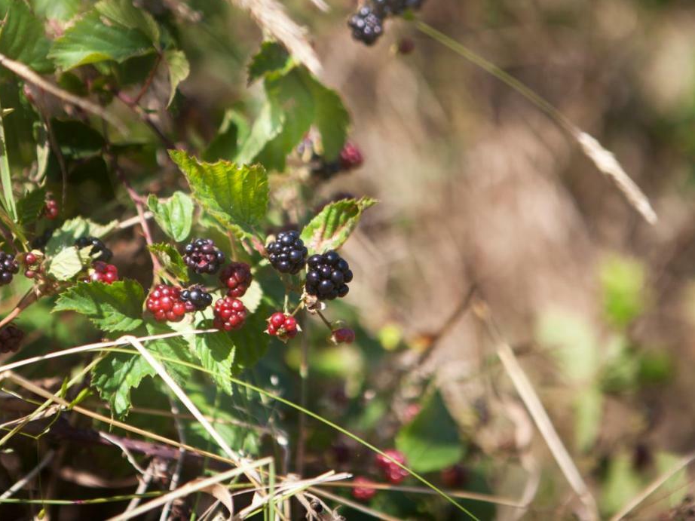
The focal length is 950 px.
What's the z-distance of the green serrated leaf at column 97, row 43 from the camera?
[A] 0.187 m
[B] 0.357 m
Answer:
B
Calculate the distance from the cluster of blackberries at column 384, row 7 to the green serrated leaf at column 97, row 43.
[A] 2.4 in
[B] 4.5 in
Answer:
B
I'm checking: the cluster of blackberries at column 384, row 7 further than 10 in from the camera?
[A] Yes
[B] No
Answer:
A
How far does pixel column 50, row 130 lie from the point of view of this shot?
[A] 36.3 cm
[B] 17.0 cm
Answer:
A
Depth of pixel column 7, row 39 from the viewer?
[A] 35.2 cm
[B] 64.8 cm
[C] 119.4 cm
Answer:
A
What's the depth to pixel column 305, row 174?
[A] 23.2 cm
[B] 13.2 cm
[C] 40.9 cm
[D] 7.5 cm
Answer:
C
